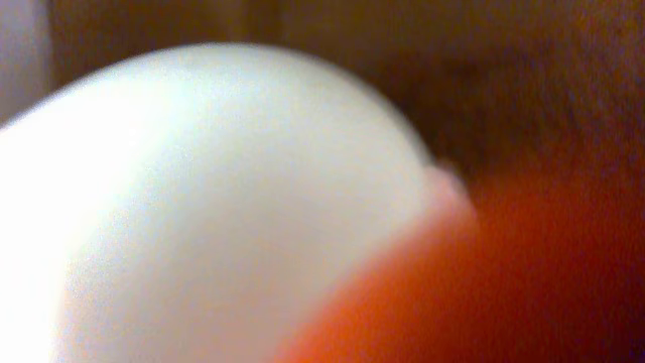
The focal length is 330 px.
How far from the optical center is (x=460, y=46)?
10.6 centimetres

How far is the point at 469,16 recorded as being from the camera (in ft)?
0.34

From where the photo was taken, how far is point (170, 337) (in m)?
0.07

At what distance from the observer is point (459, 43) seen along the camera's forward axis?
0.11m

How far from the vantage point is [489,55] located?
0.10m

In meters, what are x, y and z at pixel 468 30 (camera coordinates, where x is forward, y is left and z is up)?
(0.105, -0.048, 0.048)

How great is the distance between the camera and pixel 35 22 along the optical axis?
124mm

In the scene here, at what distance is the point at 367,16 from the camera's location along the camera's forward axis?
10.8cm

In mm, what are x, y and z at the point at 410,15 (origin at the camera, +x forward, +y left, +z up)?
(106, -30, 54)

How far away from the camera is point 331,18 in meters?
0.11

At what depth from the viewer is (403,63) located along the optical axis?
4.33 inches
